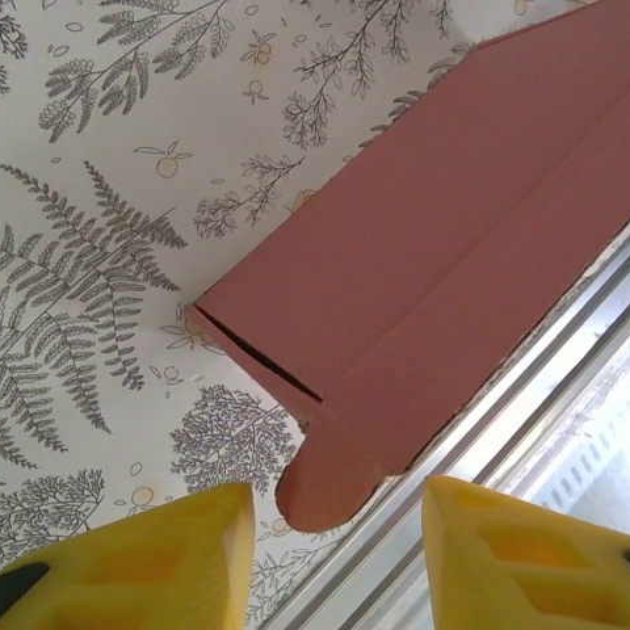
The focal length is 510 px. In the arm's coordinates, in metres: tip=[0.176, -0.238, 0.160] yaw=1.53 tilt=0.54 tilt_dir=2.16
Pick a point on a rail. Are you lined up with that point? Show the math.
Rail: at (558, 381)
Going straight down, the gripper lands at: (331, 498)
Gap right in the picture ≈ 0.236 m
Gap up in the picture ≈ -0.046 m (as if seen from straight overhead; perspective puts the point's pixel above the landing spot)
Picture right, in the arm's axes = (cos(yaw), sin(yaw)) = (cos(1.53), sin(1.53)) = (0.041, 0.999)
Picture up, in the arm's axes = (-sin(yaw), cos(yaw)) = (-0.999, 0.041)
Move = gap right · picture right + gap up · picture up = 0.236 · (0.041, 0.999) + (-0.046) · (-0.999, 0.041) = (0.056, 0.234) m
Goal = tip + move = (0.176, -0.238) + (0.056, 0.234) = (0.232, -0.004) m
Distance to move = √(0.056² + 0.234²) = 0.241 m
Lined up (within 0.02 m)? 0.241 ≥ 0.02, so no
